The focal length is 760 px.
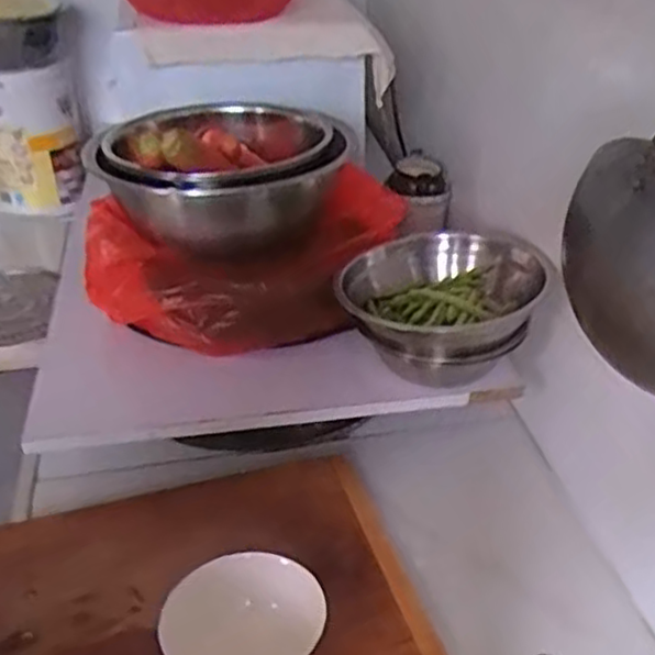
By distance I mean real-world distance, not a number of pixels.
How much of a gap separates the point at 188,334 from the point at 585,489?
18.84 inches

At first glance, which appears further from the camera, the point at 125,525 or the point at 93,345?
the point at 93,345

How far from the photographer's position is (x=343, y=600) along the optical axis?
2.222ft

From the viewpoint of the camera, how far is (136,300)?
86.6cm

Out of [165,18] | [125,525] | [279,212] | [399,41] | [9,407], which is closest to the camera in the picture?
[125,525]

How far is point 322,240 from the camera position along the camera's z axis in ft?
3.037

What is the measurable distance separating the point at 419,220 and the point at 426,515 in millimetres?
433

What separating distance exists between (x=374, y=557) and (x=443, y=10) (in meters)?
1.135

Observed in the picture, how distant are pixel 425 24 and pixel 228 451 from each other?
967 millimetres

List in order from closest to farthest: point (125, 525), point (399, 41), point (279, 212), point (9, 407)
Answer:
point (125, 525), point (279, 212), point (9, 407), point (399, 41)

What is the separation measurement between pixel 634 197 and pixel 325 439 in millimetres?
536

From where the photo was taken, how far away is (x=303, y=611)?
1.935 feet

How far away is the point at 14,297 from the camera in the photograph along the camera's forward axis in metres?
1.221

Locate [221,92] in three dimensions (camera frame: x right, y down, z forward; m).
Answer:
(-0.139, -0.310, 1.070)

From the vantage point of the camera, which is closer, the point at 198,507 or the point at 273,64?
the point at 198,507

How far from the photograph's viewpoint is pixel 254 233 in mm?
876

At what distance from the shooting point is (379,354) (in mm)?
832

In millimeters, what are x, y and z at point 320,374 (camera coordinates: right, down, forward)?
(-7, 53, 858)

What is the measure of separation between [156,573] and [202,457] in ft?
0.661

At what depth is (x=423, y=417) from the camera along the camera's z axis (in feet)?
3.046

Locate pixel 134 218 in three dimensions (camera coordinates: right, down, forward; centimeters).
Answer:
(-19.8, -11.1, 82.8)

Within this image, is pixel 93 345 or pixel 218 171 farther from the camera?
pixel 93 345

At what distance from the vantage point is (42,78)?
4.549ft
